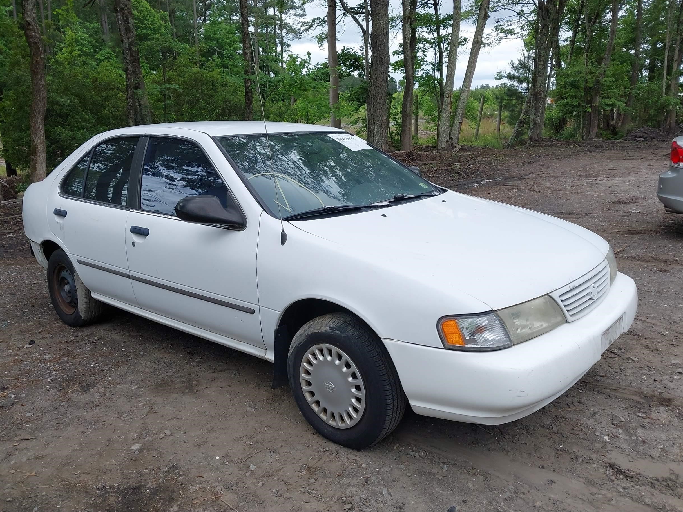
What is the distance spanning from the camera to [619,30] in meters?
34.1

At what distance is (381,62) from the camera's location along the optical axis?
389 inches

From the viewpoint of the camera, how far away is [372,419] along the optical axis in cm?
271

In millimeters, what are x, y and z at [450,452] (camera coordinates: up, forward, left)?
(-1016, 2860, -565)

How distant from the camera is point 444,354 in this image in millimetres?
2429

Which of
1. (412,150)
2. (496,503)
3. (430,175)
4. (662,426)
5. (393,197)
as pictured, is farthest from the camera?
(412,150)

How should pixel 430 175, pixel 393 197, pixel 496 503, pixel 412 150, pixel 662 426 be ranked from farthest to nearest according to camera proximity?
pixel 412 150 → pixel 430 175 → pixel 393 197 → pixel 662 426 → pixel 496 503

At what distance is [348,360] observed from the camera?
2.75m

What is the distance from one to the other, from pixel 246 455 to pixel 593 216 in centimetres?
688

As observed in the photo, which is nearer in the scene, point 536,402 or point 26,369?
point 536,402

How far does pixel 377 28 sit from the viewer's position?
9575mm

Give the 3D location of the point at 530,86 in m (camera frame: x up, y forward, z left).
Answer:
(8.97, 29.16, -10.00)

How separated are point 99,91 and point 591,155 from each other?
51.0 feet

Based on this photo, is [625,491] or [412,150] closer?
[625,491]

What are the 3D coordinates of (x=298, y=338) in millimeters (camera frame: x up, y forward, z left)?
(-440, 2963, 228)

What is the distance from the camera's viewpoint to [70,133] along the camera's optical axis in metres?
16.2

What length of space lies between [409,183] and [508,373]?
195 cm

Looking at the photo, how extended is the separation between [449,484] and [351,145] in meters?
2.52

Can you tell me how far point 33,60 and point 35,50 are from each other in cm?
27

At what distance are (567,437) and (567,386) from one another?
50 cm

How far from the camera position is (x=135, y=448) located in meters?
3.01

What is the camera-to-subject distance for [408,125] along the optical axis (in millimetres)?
19451

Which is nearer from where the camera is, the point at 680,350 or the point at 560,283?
the point at 560,283
